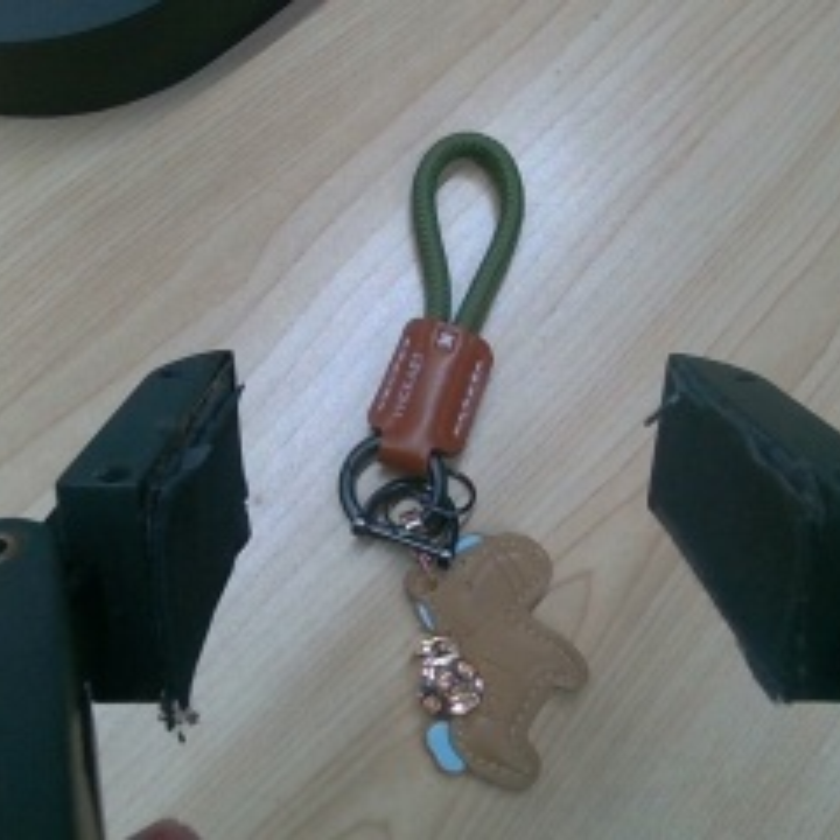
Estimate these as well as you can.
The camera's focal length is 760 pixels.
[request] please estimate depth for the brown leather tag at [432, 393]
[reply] 19.4 cm
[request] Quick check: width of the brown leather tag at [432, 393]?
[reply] 2.4 cm
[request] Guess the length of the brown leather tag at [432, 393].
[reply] 4.0 cm
